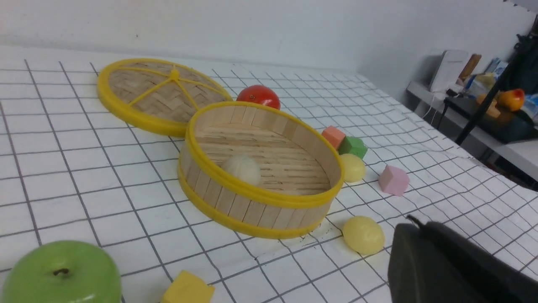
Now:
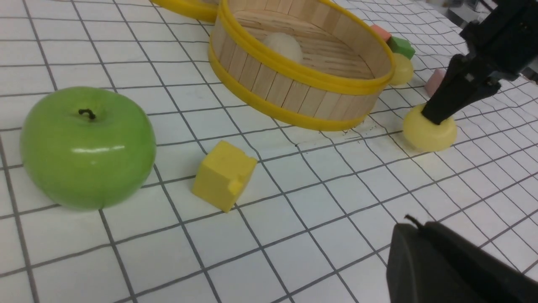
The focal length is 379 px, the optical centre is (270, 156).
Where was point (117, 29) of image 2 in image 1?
[93, 155]
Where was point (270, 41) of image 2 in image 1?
[232, 164]
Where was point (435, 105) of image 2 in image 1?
moved
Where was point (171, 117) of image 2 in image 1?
[139, 243]
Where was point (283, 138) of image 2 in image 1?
[244, 251]
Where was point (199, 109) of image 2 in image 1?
[166, 230]
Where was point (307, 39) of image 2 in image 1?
[267, 149]
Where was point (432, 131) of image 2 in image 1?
[379, 235]
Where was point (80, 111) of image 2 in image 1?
[54, 272]
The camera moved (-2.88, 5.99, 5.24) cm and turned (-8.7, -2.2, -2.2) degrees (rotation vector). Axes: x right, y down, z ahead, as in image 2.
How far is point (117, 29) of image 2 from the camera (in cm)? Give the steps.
Match in image 1: (93, 155)
Lens distortion: small
With the camera's turn undone = (93, 155) rotated by (8.7, 2.2, 2.2) degrees = (110, 91)
Disparity in y = 91 − 29 = 62 px
Pixels from centre = 91 − 156 = -65 px
Depth = (focal length × move down − pixels from centre × move ahead) / disparity = (379 × 5.99 − (-65) × 5.24) / 62 = (2270.21 − (-340.6)) / 62 = 2610.81 / 62 = 42.1 cm
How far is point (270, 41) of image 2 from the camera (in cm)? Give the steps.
Match in image 1: (232, 164)
Lens distortion: small
With the camera's turn undone = (232, 164) rotated by (8.7, 2.2, 2.2) degrees = (247, 105)
Disparity in y = 105 − 41 = 64 px
Pixels from centre = 105 − 156 = -51 px
Depth = (focal length × move down − pixels from centre × move ahead) / disparity = (379 × 5.99 − (-51) × 5.24) / 64 = (2270.21 − (-267.24)) / 64 = 2537.45 / 64 = 39.6 cm
